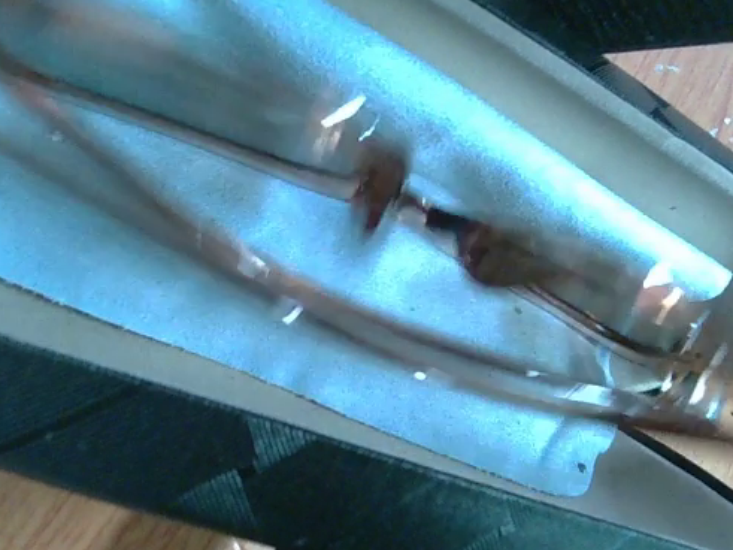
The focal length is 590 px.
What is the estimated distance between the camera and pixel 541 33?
0.287 feet

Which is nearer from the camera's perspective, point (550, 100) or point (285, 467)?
point (285, 467)

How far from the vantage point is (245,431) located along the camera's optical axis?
0.055m

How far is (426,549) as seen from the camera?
0.202ft

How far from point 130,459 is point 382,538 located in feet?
0.089

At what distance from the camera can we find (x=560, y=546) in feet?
0.216

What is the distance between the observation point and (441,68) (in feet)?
0.283

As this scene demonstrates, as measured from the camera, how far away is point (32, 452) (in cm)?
5.0

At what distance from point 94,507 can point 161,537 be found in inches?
0.50

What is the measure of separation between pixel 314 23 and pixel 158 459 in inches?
2.36

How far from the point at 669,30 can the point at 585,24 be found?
1.1cm

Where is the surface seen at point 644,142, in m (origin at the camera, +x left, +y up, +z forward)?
(-0.044, 0.021, 0.096)

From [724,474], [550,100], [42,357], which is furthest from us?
[724,474]

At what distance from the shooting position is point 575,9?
3.51 inches

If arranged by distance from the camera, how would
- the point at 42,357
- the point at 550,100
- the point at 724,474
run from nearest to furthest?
the point at 42,357, the point at 550,100, the point at 724,474

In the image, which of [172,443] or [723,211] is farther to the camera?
[723,211]

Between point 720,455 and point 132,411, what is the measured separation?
170mm

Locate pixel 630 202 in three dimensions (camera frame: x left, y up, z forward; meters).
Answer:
(-0.044, 0.012, 0.100)

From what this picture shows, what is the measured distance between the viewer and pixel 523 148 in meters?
0.093

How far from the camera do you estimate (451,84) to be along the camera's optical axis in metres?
0.087

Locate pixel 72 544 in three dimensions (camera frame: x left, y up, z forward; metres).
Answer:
(0.049, -0.045, 0.092)
